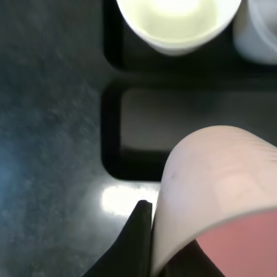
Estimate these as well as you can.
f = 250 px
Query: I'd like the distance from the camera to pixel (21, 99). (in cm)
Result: Roughly 24.8 centimetres.
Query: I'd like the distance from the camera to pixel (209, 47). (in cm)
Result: Roughly 22.6 centimetres.
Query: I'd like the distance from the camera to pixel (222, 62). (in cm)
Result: Roughly 22.6 centimetres.
